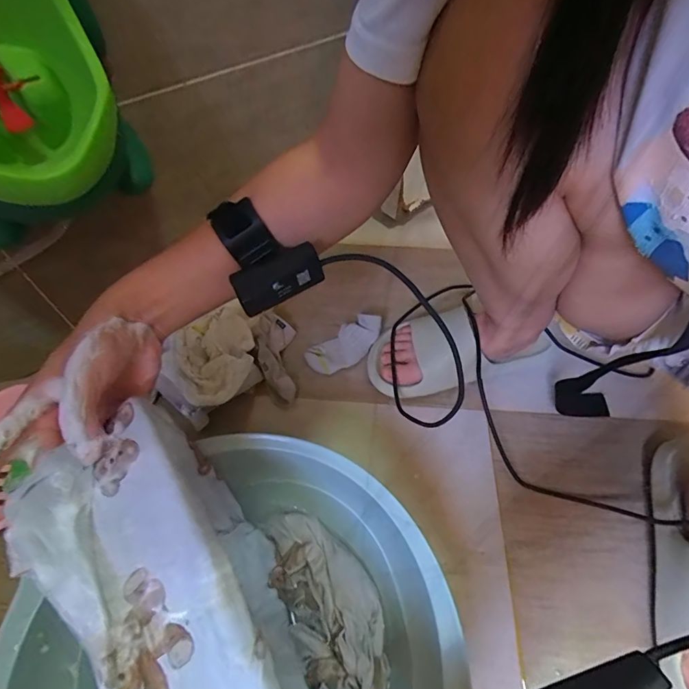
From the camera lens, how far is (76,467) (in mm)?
266

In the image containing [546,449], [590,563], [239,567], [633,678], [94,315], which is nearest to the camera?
[633,678]

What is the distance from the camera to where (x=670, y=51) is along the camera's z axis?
14.4 centimetres

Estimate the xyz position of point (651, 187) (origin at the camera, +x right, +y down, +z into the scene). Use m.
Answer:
(0.142, -0.073, 0.182)

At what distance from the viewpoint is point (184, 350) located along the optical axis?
0.465 meters

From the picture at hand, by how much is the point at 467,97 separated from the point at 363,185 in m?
0.126

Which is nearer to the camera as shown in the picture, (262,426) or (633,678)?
(633,678)

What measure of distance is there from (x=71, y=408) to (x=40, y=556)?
0.288 feet

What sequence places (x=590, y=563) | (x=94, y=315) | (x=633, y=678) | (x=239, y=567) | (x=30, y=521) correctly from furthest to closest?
(x=590, y=563)
(x=239, y=567)
(x=94, y=315)
(x=30, y=521)
(x=633, y=678)

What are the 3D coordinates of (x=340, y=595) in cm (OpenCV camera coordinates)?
(-0.4, 22.5, 35.2)

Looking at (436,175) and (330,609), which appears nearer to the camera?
(436,175)

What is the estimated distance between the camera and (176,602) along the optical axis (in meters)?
0.243

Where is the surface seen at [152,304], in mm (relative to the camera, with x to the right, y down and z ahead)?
(-151, -31, 310)

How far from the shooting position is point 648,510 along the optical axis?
434mm

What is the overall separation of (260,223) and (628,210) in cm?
24.1

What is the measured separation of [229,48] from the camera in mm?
426

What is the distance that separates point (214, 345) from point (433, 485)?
30.4cm

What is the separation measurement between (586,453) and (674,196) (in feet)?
1.289

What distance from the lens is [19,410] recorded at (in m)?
0.259

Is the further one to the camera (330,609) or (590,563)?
(590,563)

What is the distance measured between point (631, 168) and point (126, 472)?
337 mm

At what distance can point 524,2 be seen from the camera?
163 millimetres

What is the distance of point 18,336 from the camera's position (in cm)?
48.3
